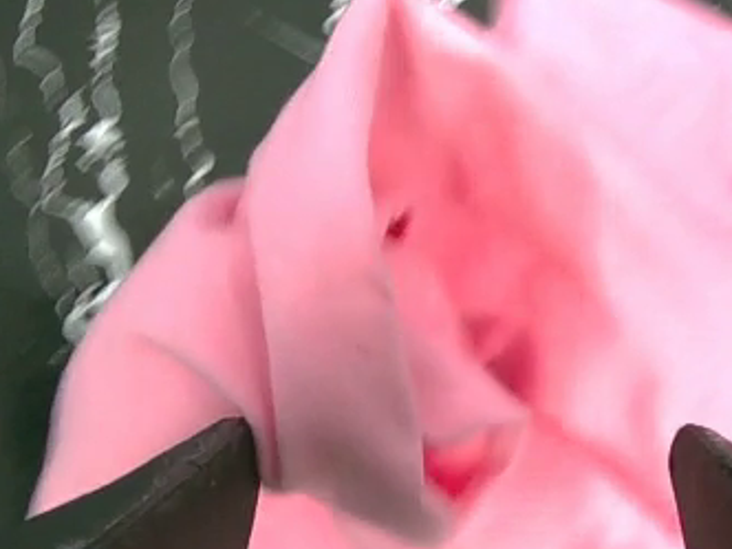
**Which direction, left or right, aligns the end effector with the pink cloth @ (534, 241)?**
Right, no doubt.

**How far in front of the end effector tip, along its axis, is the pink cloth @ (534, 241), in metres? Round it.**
The pink cloth @ (534, 241): 0.08 m.

